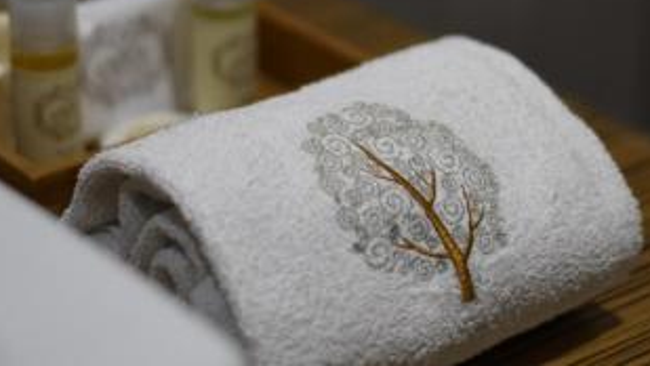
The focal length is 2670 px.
Q: How long is the white rolled towel at x=375, y=211? [inches] A rough figure will do.
A: 8 inches.
Q: Depth of the white rolled towel at x=375, y=211 from the viewer? [inches] A rough figure will do.
A: 37 inches.
